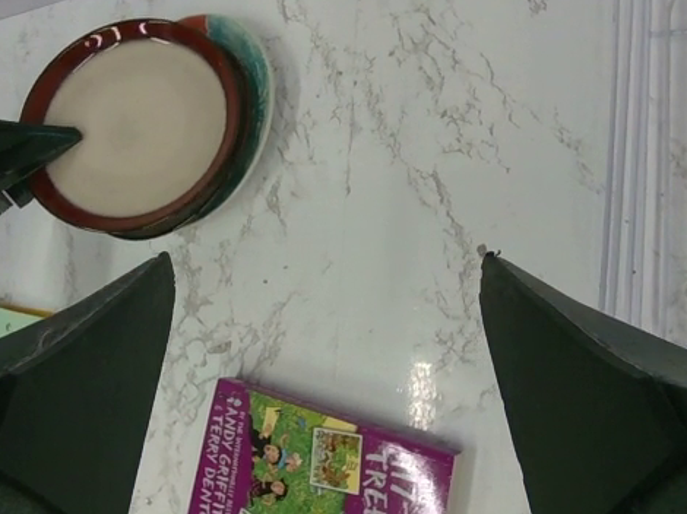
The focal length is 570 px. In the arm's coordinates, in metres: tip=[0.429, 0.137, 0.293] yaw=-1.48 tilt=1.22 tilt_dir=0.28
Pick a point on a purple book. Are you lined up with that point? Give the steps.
Purple book: pixel (293, 472)
Where the gripper would land if lowered vertically: (523, 333)
Error right in the image: about -0.167 m
Error up in the image: about -0.091 m
Image right, in the arm's axes = (cos(yaw), sin(yaw)) = (cos(-1.48), sin(-1.48)) = (0.091, -0.996)
Image up, in the arm's axes = (-sin(yaw), cos(yaw)) = (0.996, 0.091)
Move = error right * image right + error up * image up = -0.167 * (0.091, -0.996) + (-0.091) * (0.996, 0.091) = (-0.106, 0.158) m
Goal = tip + move = (0.429, 0.137) + (-0.106, 0.158) = (0.323, 0.295) m
Distance to move = sqrt((-0.106)^2 + 0.158^2) = 0.190 m
Lined up (within 0.02 m)? 0.190 >= 0.02, so no
